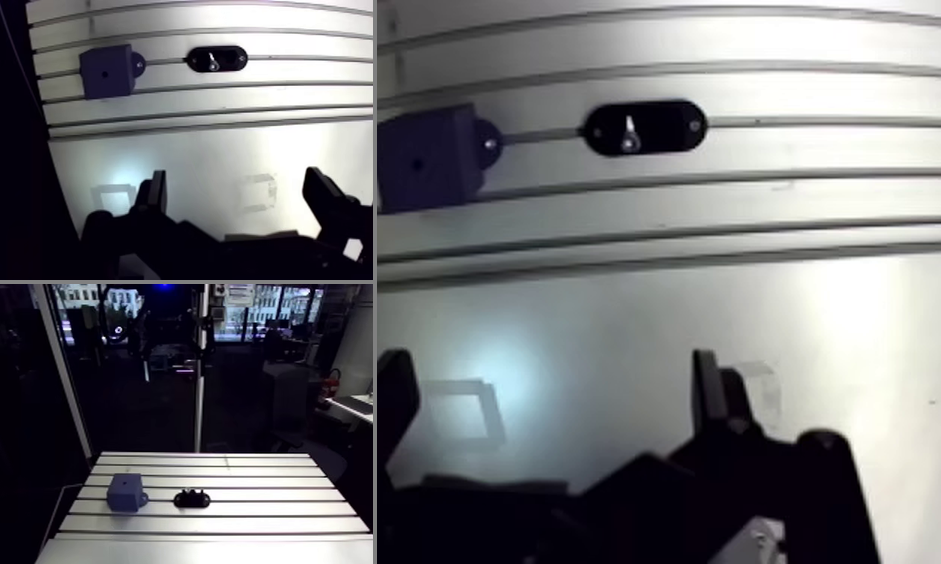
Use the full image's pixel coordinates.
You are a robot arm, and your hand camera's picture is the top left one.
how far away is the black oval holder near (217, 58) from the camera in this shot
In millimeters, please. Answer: 467 millimeters
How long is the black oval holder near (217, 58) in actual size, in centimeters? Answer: 10.8 centimeters
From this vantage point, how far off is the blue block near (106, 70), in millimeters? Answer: 415 millimeters
